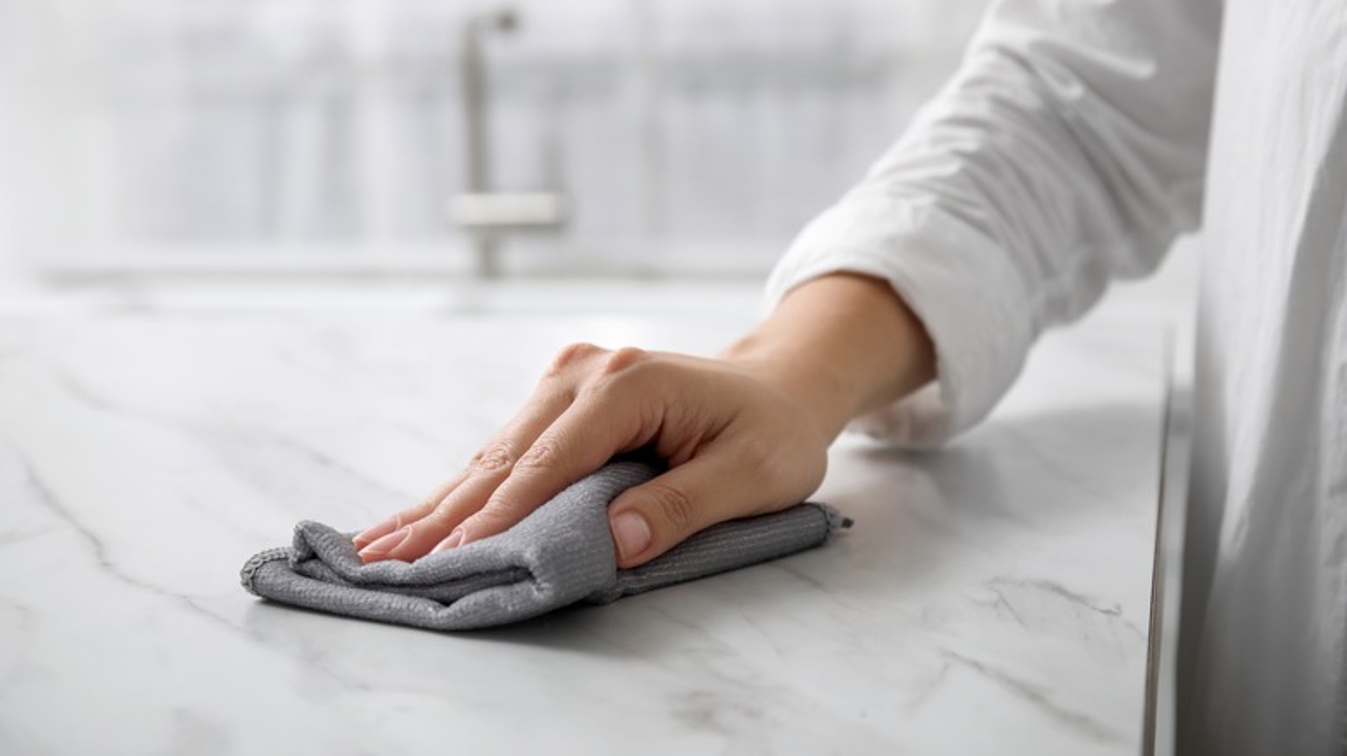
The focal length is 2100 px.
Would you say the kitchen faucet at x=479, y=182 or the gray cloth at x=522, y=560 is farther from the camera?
the kitchen faucet

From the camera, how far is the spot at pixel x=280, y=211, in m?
about 1.99 metres

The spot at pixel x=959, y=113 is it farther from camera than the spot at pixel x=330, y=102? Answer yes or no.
no

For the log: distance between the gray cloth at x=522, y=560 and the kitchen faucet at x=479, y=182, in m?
about 1.25 metres

